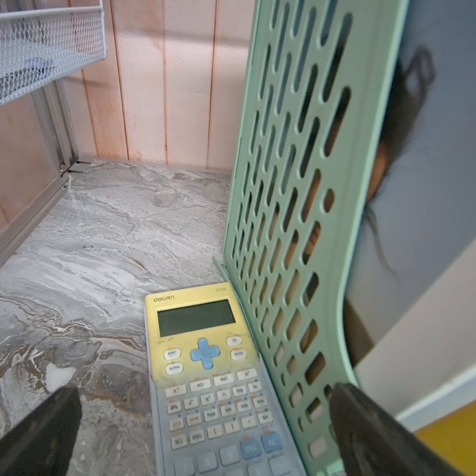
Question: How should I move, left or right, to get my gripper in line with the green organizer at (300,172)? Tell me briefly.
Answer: Going by the photo, right.

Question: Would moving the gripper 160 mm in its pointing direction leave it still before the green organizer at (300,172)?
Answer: No.

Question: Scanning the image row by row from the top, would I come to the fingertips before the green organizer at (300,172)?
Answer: No.

